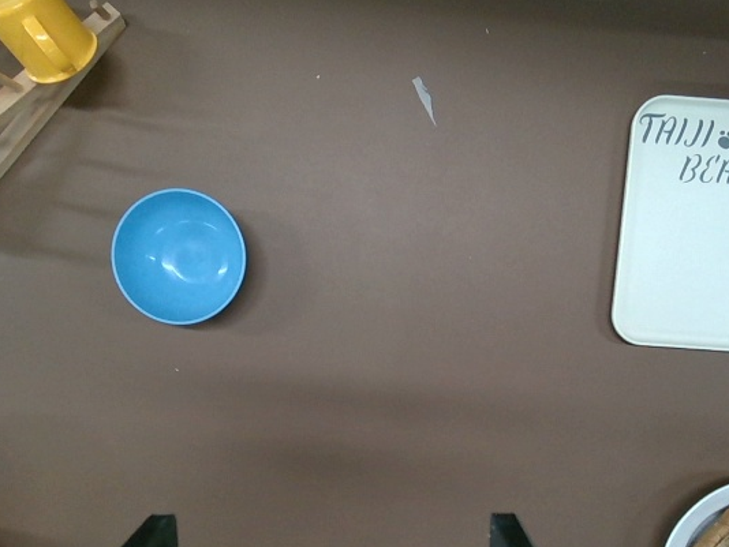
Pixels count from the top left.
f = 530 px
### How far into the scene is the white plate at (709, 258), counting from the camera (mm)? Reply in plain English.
The camera is separated from the white plate at (709, 258) by 569 mm.

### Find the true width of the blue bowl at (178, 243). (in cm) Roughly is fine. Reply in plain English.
The real-world width of the blue bowl at (178, 243) is close to 13 cm.

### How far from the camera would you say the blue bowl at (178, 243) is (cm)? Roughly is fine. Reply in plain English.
From where the picture was taken, the blue bowl at (178, 243) is about 55 cm away.

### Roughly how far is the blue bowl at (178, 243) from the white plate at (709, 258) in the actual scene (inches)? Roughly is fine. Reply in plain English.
The blue bowl at (178, 243) and the white plate at (709, 258) are 22 in apart.

